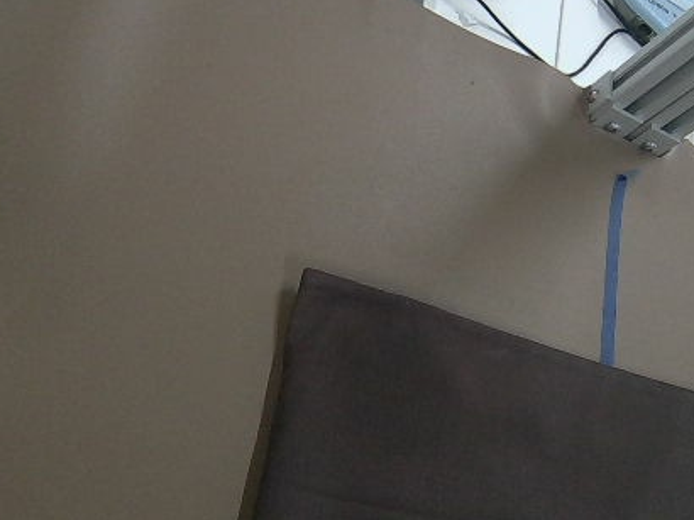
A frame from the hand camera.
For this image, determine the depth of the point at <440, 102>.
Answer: 49 cm.
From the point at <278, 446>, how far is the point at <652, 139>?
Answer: 34 cm.
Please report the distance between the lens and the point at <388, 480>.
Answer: 39 cm.
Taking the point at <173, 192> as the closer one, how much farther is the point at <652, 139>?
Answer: 13 cm.
